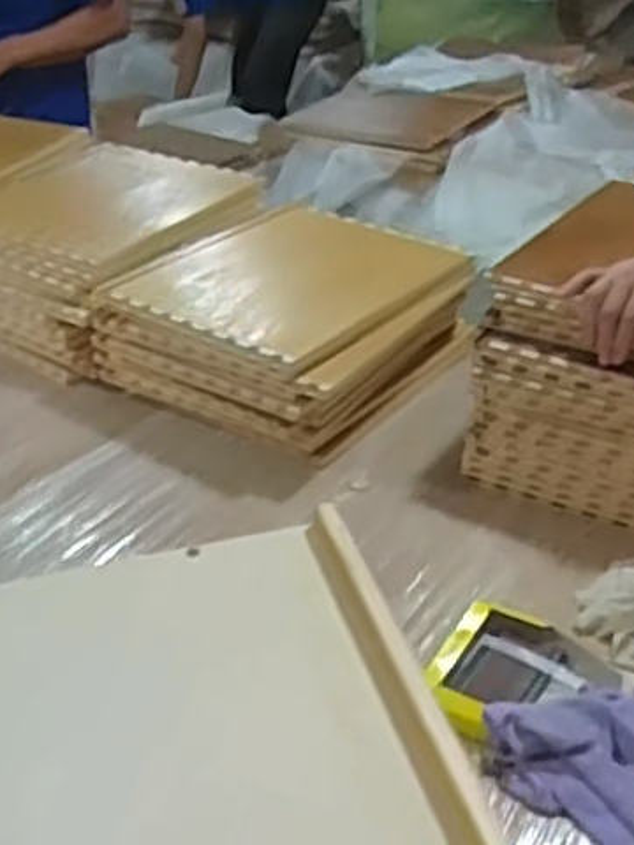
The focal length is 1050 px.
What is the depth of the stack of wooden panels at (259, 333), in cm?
119.2
